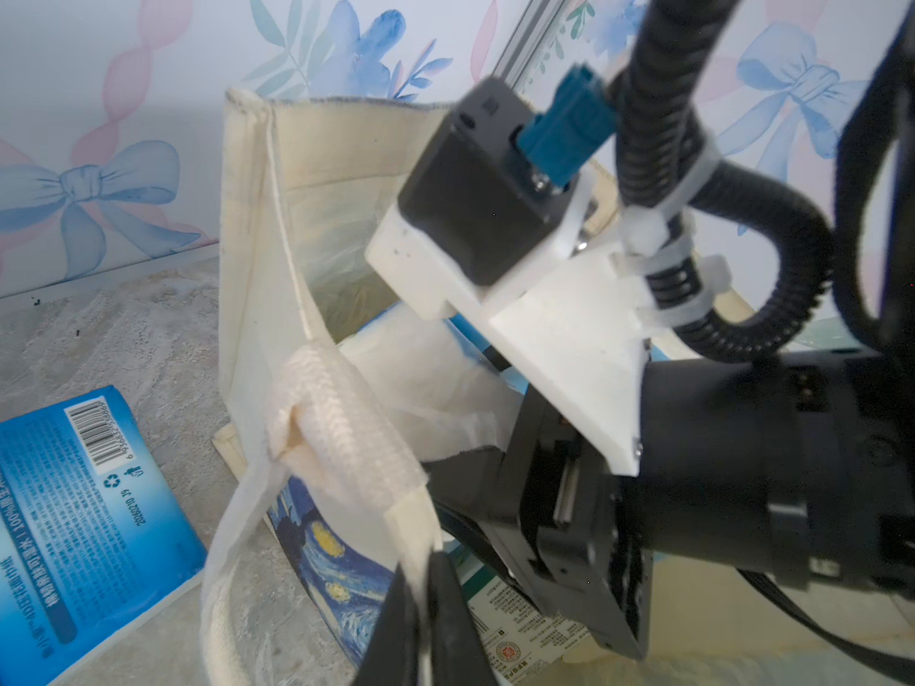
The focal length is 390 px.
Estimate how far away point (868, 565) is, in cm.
8.2
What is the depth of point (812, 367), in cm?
9.9
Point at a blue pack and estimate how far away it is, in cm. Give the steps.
Location: (72, 536)
Opposite edges: (21, 416), (110, 636)
Apparent span = √((110 - 21)² + (636 - 416)²) = 237 px
Actual span ≈ 12.7 cm
Distance = focal length × actual span / apparent span = 390 × 12.7 / 237 = 20.9 cm
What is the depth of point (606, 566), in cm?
9.9
